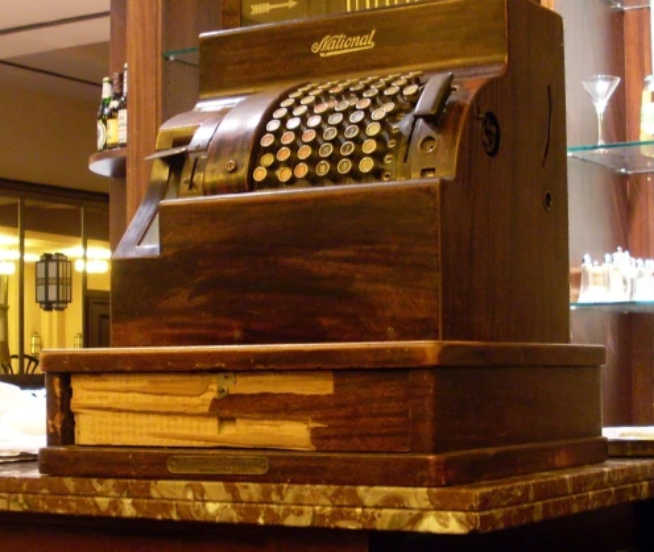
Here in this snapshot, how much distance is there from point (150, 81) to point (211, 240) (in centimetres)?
181

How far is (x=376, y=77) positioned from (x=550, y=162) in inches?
7.3

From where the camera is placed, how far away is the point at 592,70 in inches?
104

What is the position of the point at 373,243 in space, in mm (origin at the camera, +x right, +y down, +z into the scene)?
(37, -26, 1031)

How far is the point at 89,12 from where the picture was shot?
6.52 meters

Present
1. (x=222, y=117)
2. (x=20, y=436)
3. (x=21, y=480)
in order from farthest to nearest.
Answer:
1. (x=20, y=436)
2. (x=222, y=117)
3. (x=21, y=480)

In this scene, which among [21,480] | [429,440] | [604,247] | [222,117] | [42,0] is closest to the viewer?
[429,440]

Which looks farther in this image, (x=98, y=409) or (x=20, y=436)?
(x=20, y=436)

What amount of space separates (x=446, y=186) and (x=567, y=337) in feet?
0.96

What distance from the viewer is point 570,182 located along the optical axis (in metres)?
2.55

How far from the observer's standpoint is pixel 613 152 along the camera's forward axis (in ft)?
8.63

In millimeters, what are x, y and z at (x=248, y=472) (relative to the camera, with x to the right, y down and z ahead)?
(-57, 142, 953)

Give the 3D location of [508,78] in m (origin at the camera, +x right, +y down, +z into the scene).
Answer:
(0.16, -0.18, 1.16)

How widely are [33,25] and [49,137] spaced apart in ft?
8.26

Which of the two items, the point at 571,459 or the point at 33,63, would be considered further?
the point at 33,63

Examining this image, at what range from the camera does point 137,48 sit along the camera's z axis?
2884 mm

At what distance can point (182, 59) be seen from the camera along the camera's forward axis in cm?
288

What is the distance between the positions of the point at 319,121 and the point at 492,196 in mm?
173

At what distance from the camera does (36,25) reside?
6793mm

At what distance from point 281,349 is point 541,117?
0.40 metres

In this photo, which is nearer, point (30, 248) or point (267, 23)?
point (267, 23)

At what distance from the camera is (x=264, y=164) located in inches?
45.5

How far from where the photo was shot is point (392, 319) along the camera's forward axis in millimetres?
1020
